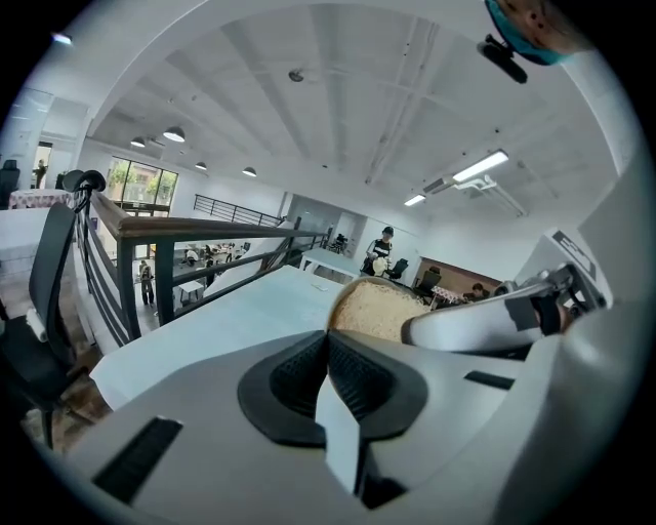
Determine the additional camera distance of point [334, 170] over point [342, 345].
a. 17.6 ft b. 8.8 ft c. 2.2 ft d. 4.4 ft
a. 17.6 ft
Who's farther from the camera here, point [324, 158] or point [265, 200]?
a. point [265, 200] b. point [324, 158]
a. point [265, 200]
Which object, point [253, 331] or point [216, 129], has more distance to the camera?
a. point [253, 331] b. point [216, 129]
b. point [216, 129]
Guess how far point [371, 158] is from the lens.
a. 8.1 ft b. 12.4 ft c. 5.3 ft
b. 12.4 ft
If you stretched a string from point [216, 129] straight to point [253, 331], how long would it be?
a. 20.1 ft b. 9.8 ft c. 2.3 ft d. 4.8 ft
a. 20.1 ft
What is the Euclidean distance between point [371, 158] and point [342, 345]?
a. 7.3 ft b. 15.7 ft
b. 15.7 ft
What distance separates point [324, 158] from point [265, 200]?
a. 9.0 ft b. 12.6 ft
a. 9.0 ft
